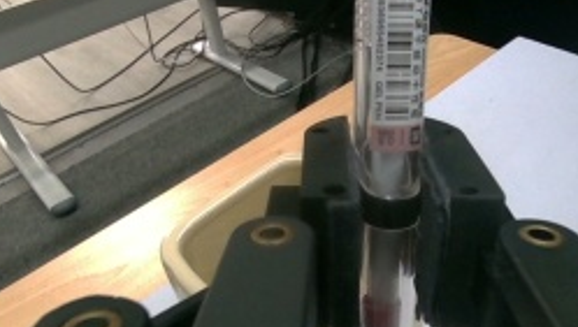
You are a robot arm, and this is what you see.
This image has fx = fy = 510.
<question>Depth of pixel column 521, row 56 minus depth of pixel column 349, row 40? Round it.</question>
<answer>Roughly -145 cm.</answer>
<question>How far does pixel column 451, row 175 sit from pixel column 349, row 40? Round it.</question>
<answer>It's about 191 cm.</answer>
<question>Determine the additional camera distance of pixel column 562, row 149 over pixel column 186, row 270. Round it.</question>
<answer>The gap is 18 cm.</answer>
